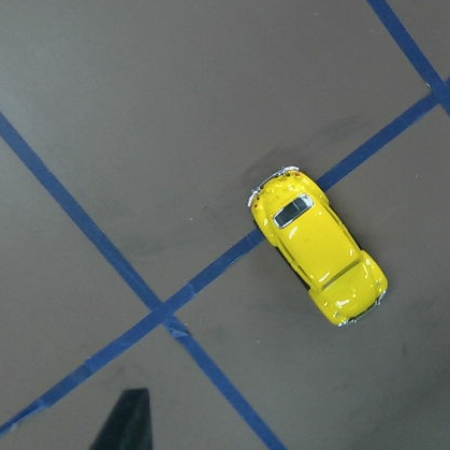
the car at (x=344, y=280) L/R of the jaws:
right
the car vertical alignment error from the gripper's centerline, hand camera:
up: 0.4 cm
